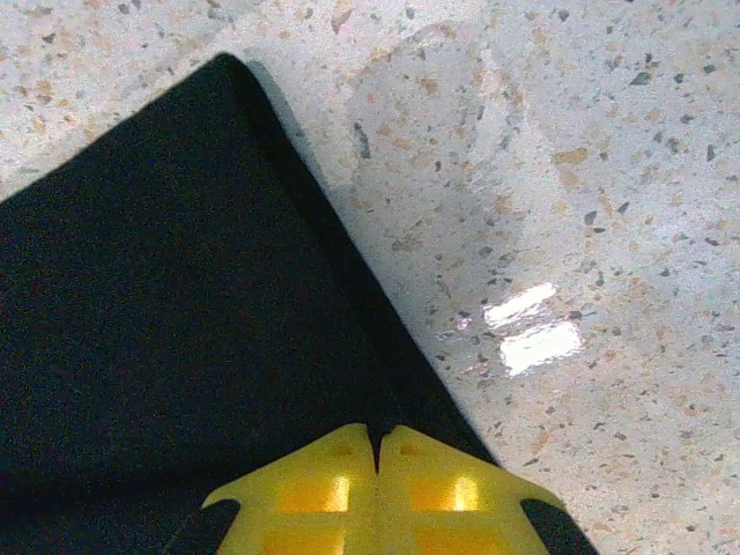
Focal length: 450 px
distance the black shirt at (150, 289) and point (404, 260)
Report lengths in mm. No need to be exact. -> Approximately 64 mm.
need distance point (187, 421) to point (525, 28)
Report lengths in mm. No need to be exact. -> It comes to 125 mm.
what depth is the black shirt at (150, 289) at
Report lengths in mm. No need to be exact. -> Looks like 114 mm.
Give the depth of point (525, 28) relative to the camera. Report lengths in mm. No need to be exact. -> I'd say 89 mm.
I need to know: is point (581, 444) nearer the camera than point (318, 131) is? (yes/no) -> no
